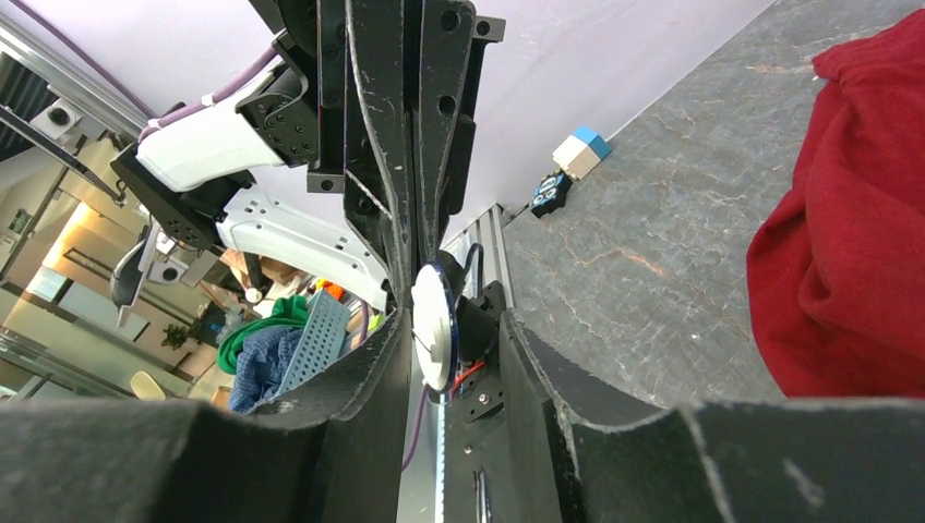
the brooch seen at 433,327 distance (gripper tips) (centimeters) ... 0.9
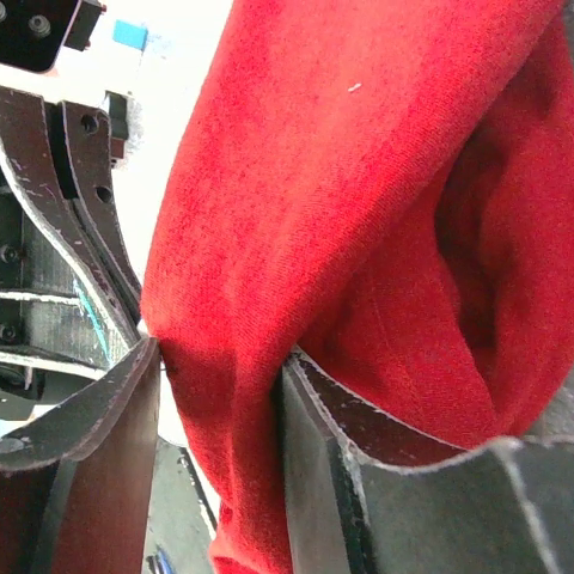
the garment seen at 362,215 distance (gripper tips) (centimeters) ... 5.9
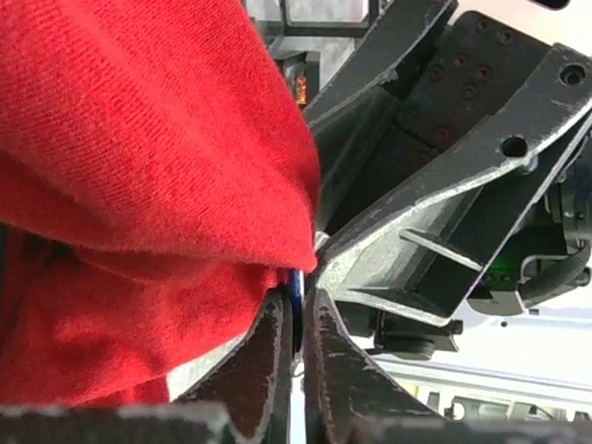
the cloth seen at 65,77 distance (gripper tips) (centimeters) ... 8.5
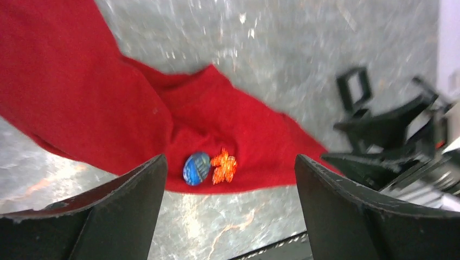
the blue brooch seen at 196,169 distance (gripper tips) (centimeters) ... 15.1
